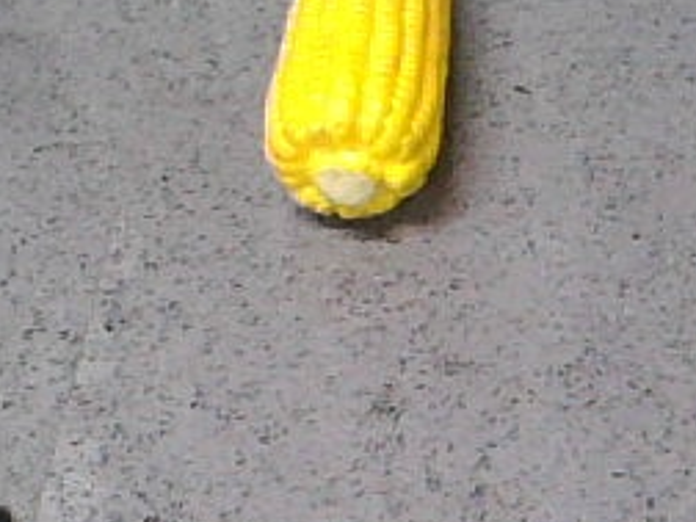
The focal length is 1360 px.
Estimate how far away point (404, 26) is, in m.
0.407
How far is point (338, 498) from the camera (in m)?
0.335
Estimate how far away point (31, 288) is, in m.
0.392
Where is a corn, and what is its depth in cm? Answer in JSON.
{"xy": [354, 103], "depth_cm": 37.7}
